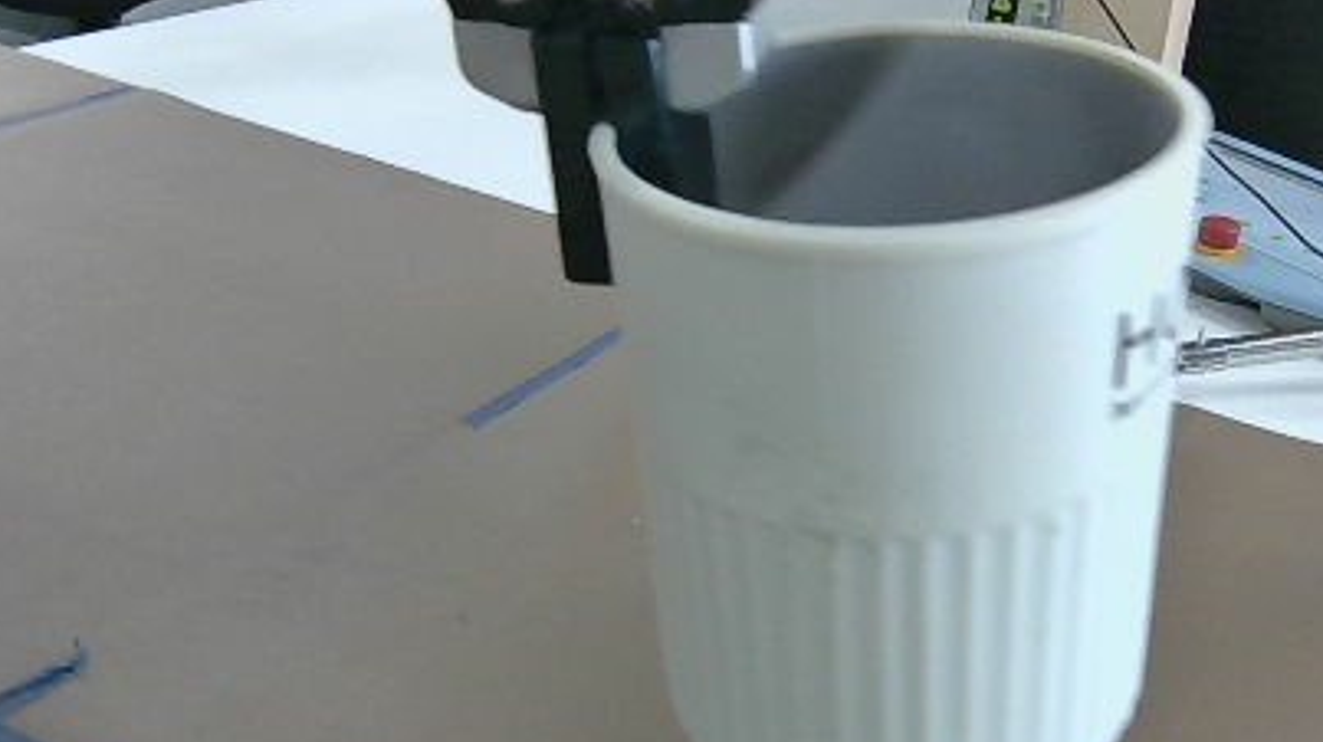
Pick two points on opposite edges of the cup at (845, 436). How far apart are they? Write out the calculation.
Actual size ≈ 6.9 cm
Endpoints: (645, 466), (1171, 389)
Size in pixels = √((1171 − 645)² + (466 − 389)²) = 532 px
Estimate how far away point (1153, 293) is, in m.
0.182
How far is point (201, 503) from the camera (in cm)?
52.0
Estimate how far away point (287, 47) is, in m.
1.334
